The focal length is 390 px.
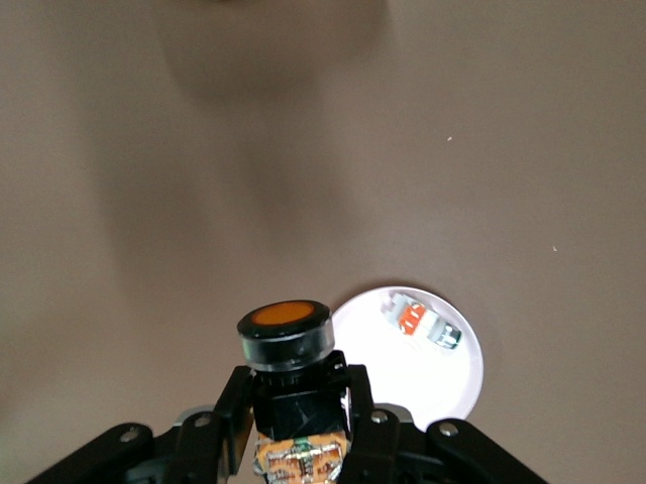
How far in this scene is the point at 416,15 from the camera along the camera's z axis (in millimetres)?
422

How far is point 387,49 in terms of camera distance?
1.400ft

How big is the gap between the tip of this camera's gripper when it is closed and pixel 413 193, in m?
0.314

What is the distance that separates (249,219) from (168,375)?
217mm

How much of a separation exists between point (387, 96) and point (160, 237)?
1.008ft

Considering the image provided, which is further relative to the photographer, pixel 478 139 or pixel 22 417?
pixel 22 417

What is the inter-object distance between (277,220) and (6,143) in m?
0.347

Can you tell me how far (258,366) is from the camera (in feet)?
0.458

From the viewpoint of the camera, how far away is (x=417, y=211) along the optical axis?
43.6cm

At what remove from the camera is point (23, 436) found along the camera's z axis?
0.495 meters

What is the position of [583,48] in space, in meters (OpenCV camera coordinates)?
(0.274, -0.207, 0.410)

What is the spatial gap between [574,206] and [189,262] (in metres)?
0.439

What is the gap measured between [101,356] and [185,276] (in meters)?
0.150

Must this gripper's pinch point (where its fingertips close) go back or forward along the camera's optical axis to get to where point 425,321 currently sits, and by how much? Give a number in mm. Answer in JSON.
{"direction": "forward", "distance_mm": 251}

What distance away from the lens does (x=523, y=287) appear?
0.432m

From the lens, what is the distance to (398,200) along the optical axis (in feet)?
1.432

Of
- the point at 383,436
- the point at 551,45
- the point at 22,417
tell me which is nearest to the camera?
the point at 383,436

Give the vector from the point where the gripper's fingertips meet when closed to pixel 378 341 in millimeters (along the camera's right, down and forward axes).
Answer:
(71, 52, 282)

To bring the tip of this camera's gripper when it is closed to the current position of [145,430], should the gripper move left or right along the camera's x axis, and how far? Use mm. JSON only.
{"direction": "left", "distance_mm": 41}

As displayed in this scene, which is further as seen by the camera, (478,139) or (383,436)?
(478,139)

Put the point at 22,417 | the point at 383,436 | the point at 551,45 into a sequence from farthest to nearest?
the point at 22,417 → the point at 551,45 → the point at 383,436

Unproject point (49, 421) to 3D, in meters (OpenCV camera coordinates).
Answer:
(-0.349, 0.227, 0.491)

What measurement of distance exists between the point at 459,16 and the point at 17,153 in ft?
1.770

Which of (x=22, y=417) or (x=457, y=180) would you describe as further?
(x=22, y=417)

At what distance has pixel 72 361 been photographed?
483mm

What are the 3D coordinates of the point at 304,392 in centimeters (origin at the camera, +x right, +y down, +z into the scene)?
(-0.8, 5.3, 13.9)

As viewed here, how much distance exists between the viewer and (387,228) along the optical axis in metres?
0.440
